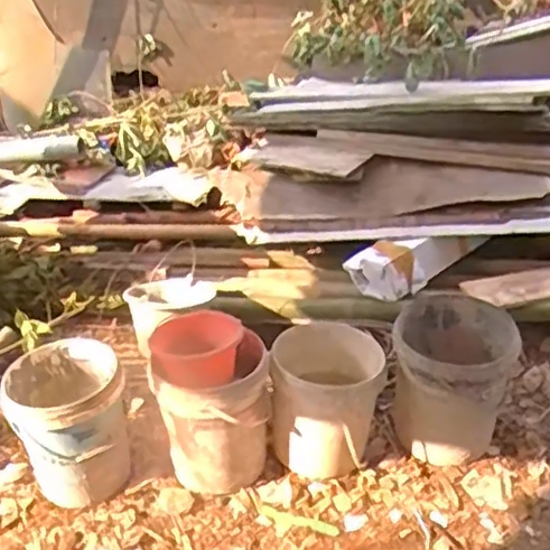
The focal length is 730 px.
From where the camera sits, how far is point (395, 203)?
8.801 ft

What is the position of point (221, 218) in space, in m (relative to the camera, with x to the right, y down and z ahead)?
(-0.203, -0.210, 2.770)

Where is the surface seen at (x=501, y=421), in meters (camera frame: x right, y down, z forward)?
(0.631, 0.412, 2.085)

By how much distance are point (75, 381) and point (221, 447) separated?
45.6cm

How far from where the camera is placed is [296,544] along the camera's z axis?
1781mm

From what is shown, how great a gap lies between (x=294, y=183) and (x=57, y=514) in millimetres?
1568

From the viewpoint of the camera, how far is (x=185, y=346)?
1.85 m

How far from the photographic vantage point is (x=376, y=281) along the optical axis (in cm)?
241.8

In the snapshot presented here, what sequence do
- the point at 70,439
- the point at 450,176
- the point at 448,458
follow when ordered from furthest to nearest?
the point at 450,176 → the point at 448,458 → the point at 70,439

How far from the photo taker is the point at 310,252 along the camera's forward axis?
2.89 m

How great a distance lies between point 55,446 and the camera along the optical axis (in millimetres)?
1754

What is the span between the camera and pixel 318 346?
79.93 inches

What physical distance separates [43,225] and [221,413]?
136.7 centimetres

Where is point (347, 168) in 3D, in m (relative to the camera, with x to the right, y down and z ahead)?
(0.285, -0.419, 2.954)

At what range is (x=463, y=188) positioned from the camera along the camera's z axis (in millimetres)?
2699

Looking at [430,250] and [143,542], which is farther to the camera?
[430,250]

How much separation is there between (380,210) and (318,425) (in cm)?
102.3

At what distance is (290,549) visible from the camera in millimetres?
1771

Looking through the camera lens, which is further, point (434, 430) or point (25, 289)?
point (25, 289)

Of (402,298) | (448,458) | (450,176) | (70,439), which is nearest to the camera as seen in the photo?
(70,439)

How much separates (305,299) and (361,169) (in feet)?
2.21

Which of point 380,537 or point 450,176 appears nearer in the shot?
point 380,537

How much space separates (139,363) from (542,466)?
3.903 feet
